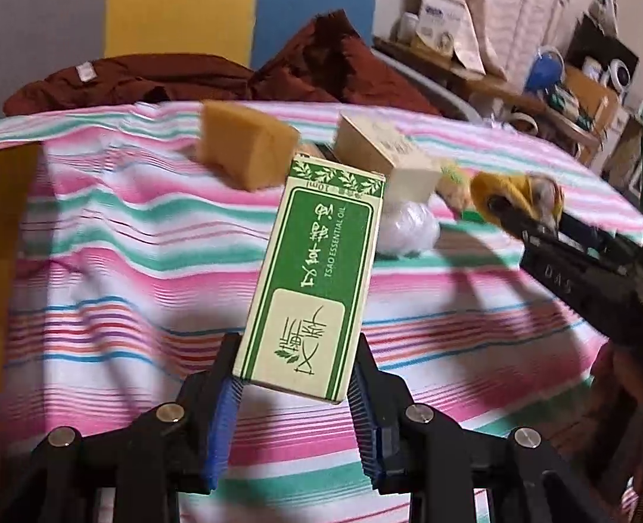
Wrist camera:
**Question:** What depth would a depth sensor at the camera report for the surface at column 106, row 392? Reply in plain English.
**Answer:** Somewhere near 133 mm.

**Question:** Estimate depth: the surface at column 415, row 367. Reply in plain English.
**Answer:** 190 mm.

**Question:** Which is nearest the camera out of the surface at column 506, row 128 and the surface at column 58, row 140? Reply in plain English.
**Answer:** Should be the surface at column 58, row 140.

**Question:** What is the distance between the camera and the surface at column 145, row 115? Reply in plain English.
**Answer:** 349 mm from the camera.

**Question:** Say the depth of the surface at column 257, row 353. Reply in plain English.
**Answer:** The surface at column 257, row 353 sits about 91 mm away.

